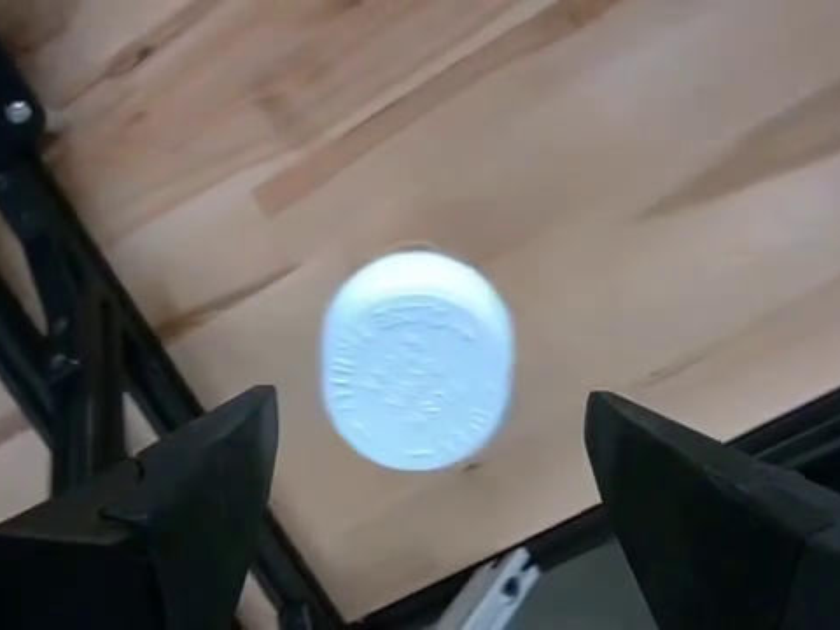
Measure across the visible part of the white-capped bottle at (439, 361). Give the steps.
Actual size ≈ 5.2 cm
Edge pixels: (321, 361), (513, 361)
Size in pixels = 513 − 321 = 192 px
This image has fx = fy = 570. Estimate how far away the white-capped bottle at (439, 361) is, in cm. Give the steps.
Distance = focal length × actual size ÷ size in pixels = 570 × 5.2 ÷ 192 = 15.4 cm
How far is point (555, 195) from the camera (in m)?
0.268
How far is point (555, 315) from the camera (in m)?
0.279
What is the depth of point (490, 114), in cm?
26.3
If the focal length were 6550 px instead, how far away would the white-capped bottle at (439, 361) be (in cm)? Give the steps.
Distance = focal length × actual size ÷ size in pixels = 6550 × 5.2 ÷ 192 = 177.4 cm
